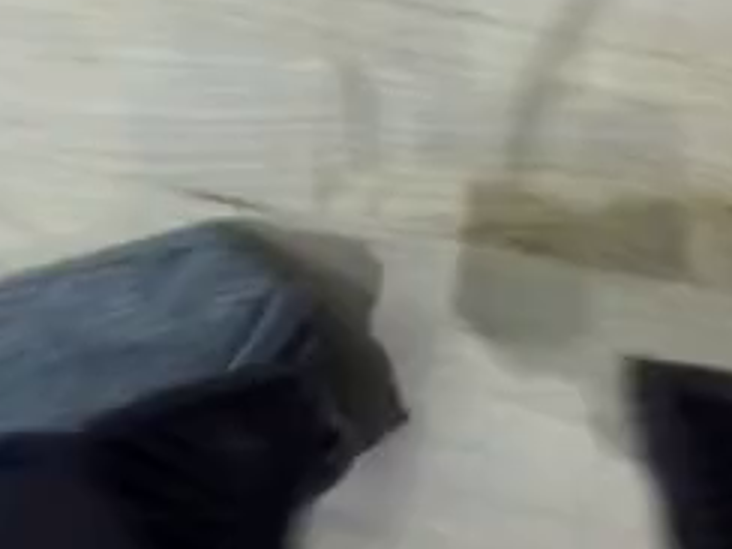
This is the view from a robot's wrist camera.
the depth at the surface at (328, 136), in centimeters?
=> 32 cm.
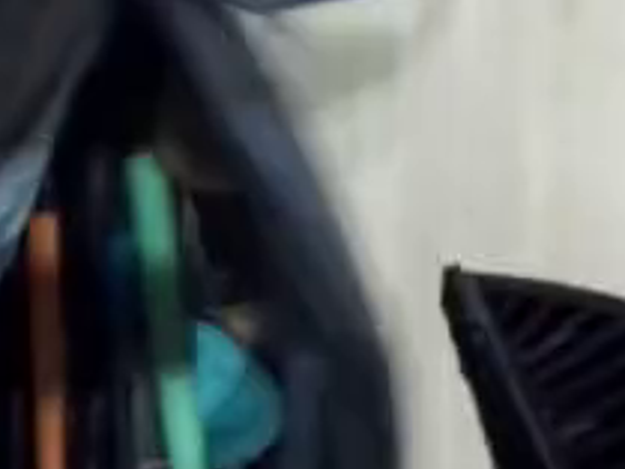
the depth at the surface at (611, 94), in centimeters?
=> 38 cm.
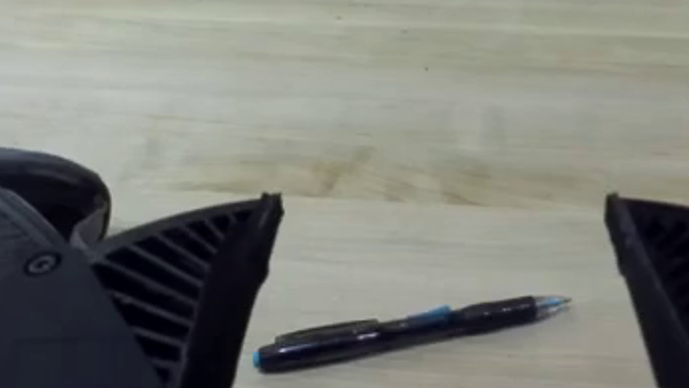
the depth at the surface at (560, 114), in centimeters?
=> 45 cm.
